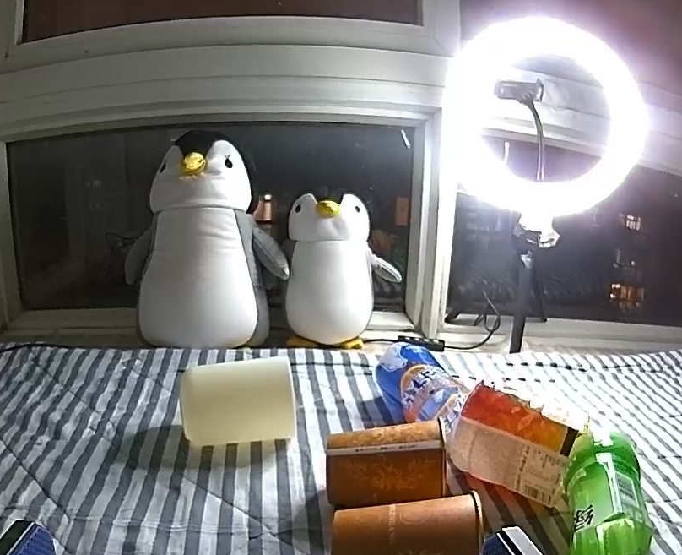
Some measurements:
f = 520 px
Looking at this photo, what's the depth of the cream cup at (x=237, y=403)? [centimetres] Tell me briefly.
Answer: It's 43.2 cm away.
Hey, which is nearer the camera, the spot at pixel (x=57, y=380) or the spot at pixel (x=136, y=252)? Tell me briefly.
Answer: The spot at pixel (x=57, y=380) is closest.
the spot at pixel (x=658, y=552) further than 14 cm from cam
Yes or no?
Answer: Yes
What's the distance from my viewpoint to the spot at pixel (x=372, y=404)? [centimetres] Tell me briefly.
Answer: Looks like 54.7 cm.
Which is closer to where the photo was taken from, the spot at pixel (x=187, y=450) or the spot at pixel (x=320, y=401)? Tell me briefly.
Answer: The spot at pixel (x=187, y=450) is nearer the lens.
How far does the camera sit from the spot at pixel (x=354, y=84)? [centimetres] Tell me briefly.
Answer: Somewhere near 69.7 cm.
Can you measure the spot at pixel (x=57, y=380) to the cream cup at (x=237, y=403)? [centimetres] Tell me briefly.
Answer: Somewhere around 27.3 cm.
